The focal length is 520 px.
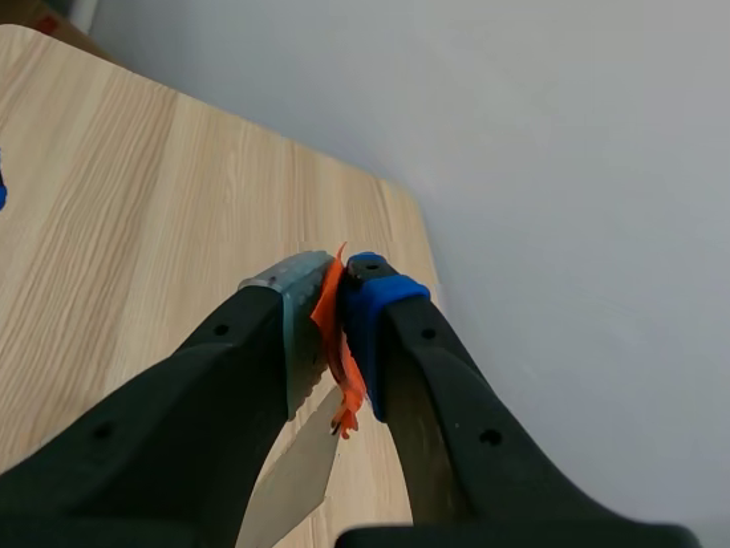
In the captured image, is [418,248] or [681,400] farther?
[681,400]

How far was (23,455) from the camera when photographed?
0.360 m

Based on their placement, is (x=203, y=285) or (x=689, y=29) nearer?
(x=203, y=285)

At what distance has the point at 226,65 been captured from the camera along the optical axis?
88.2 centimetres

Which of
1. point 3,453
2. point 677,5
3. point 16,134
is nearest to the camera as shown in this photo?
point 3,453

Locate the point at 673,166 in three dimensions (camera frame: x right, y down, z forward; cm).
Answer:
(42.0, -14.6, 67.9)

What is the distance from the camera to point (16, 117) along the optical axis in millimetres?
526

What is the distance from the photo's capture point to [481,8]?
0.678 meters

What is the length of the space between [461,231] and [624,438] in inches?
19.34

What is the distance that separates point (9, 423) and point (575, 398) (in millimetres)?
853

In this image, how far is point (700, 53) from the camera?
0.604m

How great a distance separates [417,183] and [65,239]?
52.9 cm

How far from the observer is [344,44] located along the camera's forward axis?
77.8 cm

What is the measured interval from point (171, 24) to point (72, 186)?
51.3 centimetres

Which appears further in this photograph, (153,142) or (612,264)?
(612,264)

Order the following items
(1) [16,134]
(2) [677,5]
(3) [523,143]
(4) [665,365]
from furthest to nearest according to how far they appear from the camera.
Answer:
(4) [665,365]
(3) [523,143]
(2) [677,5]
(1) [16,134]

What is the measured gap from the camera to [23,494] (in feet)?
0.181

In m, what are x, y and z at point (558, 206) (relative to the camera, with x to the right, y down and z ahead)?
(0.293, -0.103, 0.774)

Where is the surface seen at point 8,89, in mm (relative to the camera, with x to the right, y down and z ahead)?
(-368, -191, 542)

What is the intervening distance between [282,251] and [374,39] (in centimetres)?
36.8

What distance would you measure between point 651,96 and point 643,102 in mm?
12

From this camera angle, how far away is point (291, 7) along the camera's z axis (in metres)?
0.782

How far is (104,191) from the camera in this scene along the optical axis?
1.733 ft
